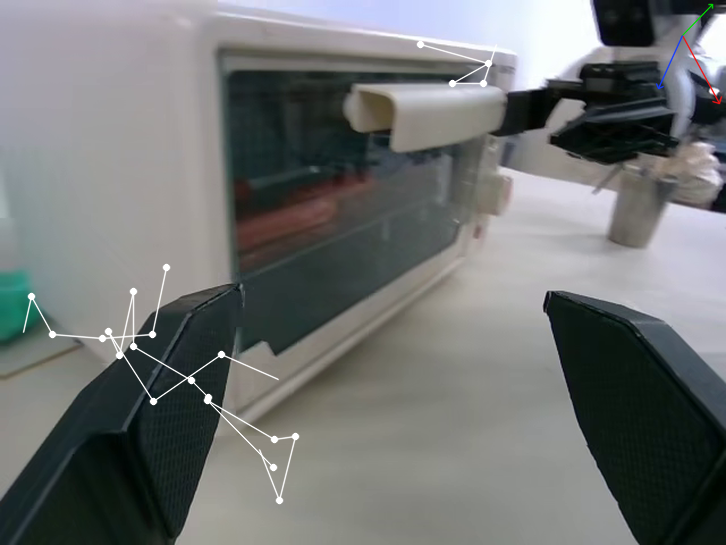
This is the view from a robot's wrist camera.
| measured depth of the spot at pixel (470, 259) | 0.489 meters |
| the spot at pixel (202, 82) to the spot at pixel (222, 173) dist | 0.031 meters |
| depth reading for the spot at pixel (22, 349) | 0.297 meters |
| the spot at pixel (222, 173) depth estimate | 0.161 meters |
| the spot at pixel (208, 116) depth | 0.148 meters |
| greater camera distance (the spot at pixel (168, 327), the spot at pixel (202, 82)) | The spot at pixel (202, 82) |
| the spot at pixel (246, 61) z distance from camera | 0.154 meters |
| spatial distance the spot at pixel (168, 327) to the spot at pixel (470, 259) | 0.444 meters |
